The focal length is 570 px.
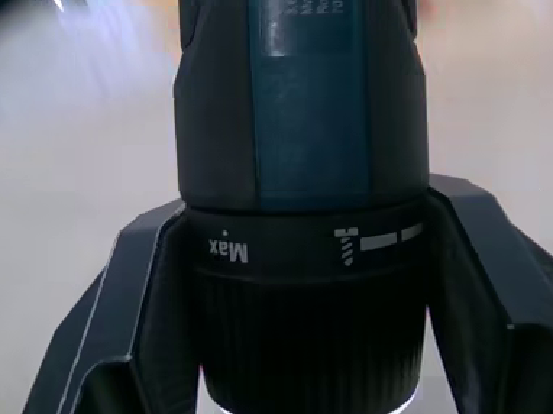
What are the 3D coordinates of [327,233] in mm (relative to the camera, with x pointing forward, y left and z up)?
(75, -7, -3)

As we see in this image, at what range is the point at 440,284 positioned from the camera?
82 mm

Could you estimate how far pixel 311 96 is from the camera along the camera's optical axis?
7.1 cm

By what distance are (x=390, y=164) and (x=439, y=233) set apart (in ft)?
0.045

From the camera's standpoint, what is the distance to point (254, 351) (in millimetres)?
81

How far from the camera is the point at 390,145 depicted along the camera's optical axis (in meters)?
0.075

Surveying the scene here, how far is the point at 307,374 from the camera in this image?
0.266 feet

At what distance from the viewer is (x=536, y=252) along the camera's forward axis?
0.228 ft

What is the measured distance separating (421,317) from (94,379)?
0.161 ft

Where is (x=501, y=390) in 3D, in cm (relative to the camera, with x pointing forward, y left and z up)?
(6.6, -2.5, -2.1)

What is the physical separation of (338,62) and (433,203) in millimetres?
26

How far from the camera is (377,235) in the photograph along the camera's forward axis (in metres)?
0.076

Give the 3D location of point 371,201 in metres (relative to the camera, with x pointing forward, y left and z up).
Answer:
(0.075, -0.012, 0.001)

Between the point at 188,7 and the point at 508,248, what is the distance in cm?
5.2

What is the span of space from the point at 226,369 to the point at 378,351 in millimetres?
22

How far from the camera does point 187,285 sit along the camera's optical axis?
3.34 inches

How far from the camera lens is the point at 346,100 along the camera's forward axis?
0.236 ft
